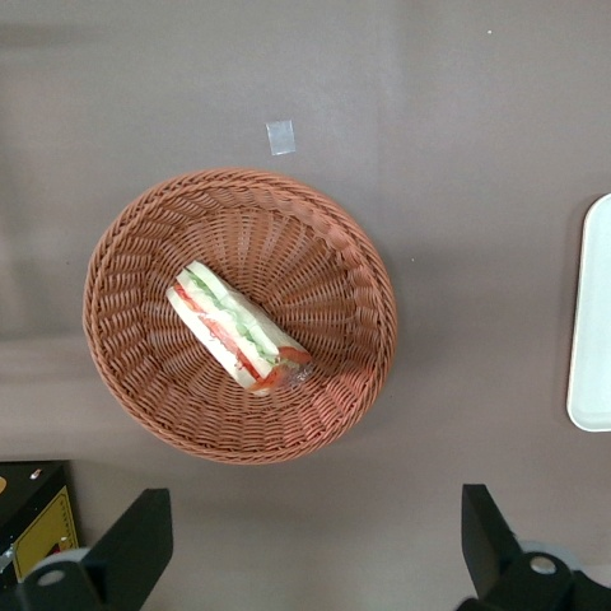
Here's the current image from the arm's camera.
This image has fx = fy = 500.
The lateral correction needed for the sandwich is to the left.
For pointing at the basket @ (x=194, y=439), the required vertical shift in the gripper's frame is down.
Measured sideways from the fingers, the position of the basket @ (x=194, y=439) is 14.6cm to the left.
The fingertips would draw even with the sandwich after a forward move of 26.4cm.
